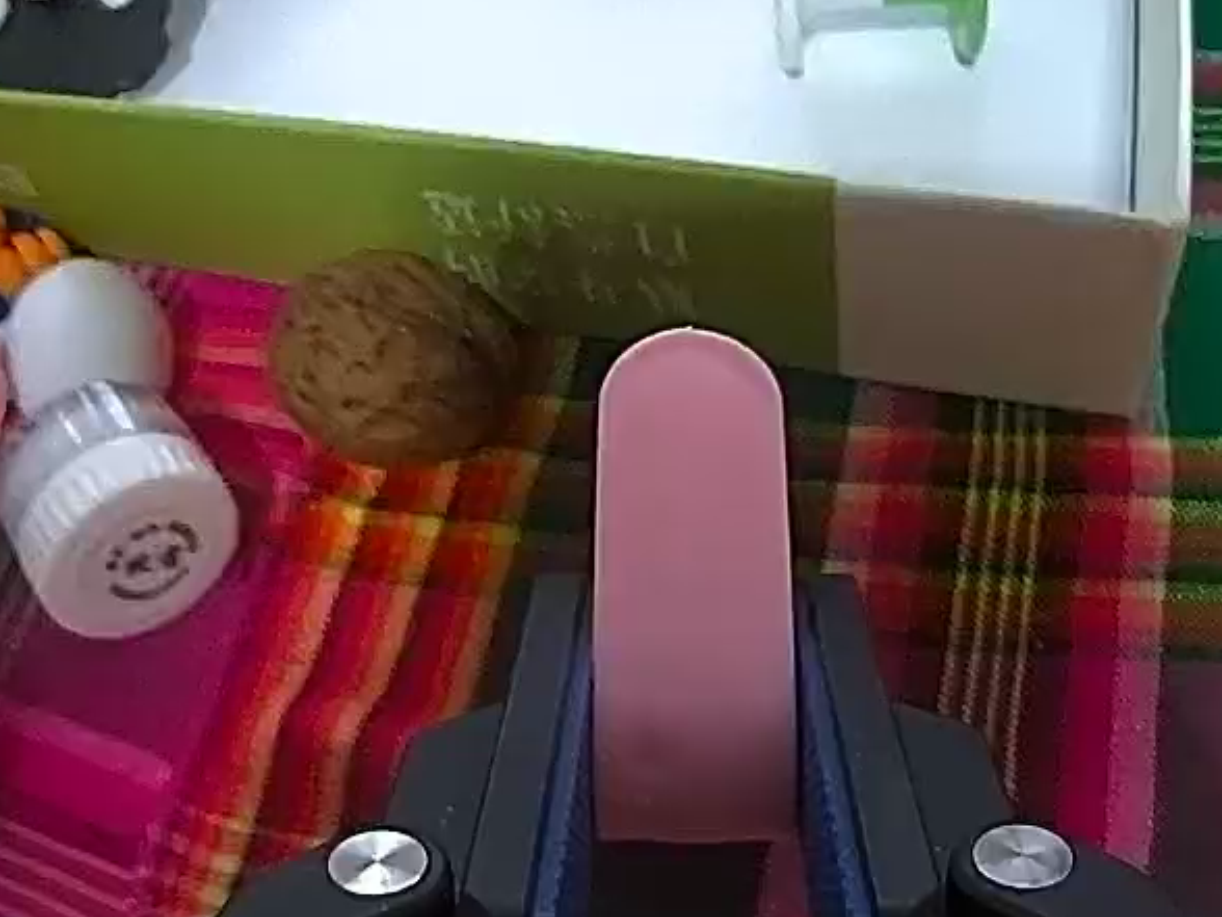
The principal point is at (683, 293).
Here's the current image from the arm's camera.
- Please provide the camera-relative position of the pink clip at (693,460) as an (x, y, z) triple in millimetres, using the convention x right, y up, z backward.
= (1, -15, -115)
